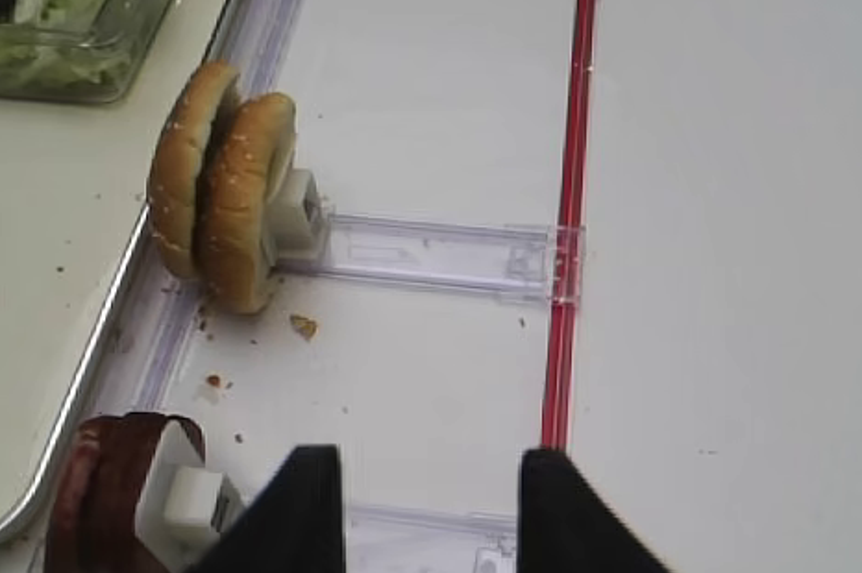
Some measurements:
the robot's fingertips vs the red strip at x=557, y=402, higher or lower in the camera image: Lower
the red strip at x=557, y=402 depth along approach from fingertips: 22 cm
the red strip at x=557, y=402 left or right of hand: Right
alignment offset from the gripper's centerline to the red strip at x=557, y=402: 5 cm right, 11 cm down
